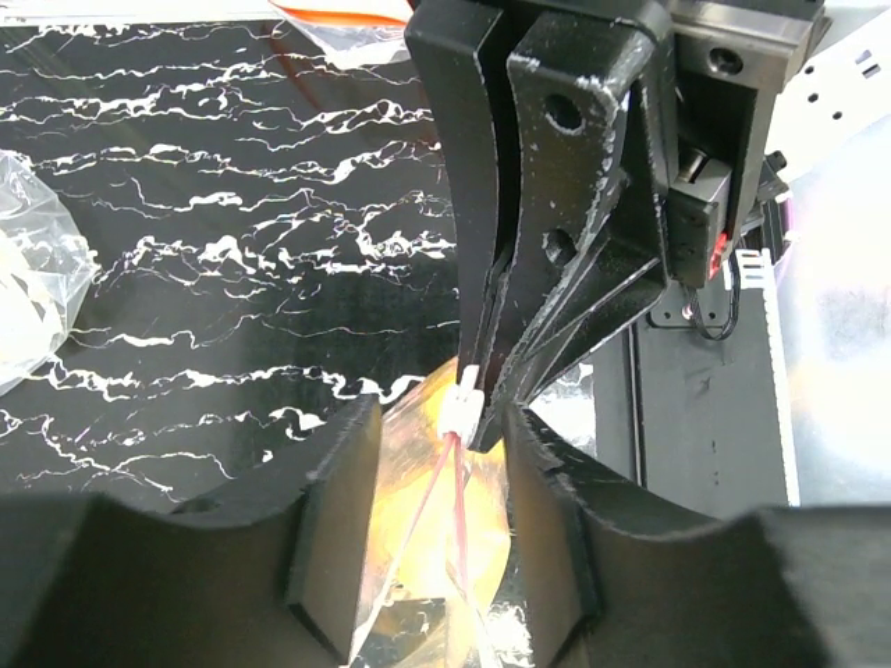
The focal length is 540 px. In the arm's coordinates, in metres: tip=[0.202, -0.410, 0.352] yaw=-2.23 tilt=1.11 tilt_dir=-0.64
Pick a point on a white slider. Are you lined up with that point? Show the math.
White slider: pixel (468, 408)
Going straight down, the gripper lands at: (442, 413)
Error right in the image ≈ 0.008 m
Error up in the image ≈ 0.001 m
Image right, in the arm's axes = (cos(yaw), sin(yaw)) = (cos(-2.23), sin(-2.23)) = (-0.612, -0.790)
Image up, in the arm's axes = (-sin(yaw), cos(yaw)) = (0.790, -0.612)
Move = error right × image right + error up × image up = 0.008 × (-0.612, -0.790) + 0.001 × (0.790, -0.612) = (-0.004, -0.007) m
New position = tip + move = (0.202, -0.410) + (-0.004, -0.007) = (0.198, -0.417) m
Length of the move = √((-0.004)² + (-0.007)²) = 0.008 m
Lined up (within 0.02 m)? 0.008 < 0.02, so yes
